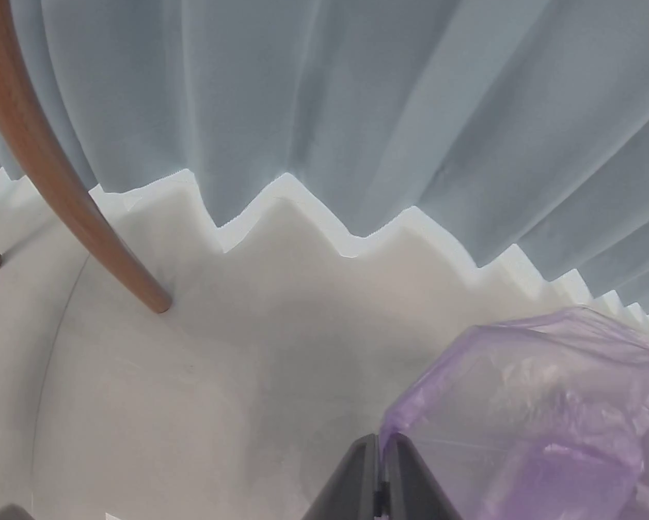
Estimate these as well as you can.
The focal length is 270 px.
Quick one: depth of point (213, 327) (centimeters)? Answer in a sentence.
It's roughly 30.7cm from the lens.
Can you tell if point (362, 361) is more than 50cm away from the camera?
No.
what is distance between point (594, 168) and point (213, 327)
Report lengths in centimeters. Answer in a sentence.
My estimate is 48.6cm.
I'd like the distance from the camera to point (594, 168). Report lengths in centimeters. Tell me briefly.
Roughly 20.7cm from the viewpoint.
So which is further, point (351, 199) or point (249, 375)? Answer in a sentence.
Point (351, 199), it's more distant.
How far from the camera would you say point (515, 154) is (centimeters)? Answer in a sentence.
It's 27.5cm away.
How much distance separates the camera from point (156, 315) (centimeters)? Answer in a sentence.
The camera is 30.2cm from point (156, 315).
